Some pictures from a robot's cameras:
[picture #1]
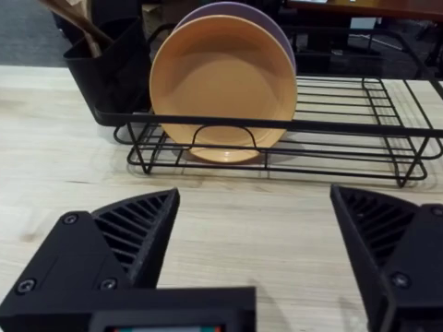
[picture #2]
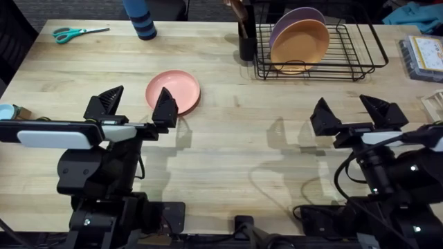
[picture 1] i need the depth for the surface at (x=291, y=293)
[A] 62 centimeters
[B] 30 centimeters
B
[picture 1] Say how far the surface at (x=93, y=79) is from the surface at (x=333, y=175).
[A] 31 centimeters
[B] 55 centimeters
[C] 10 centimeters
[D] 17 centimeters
A
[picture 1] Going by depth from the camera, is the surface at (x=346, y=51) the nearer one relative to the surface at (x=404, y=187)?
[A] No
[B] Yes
A
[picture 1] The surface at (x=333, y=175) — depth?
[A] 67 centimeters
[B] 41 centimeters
B
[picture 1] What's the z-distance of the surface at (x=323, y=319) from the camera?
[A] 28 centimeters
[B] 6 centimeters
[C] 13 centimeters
A
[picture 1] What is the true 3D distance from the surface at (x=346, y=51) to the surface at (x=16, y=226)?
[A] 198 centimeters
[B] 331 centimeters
B
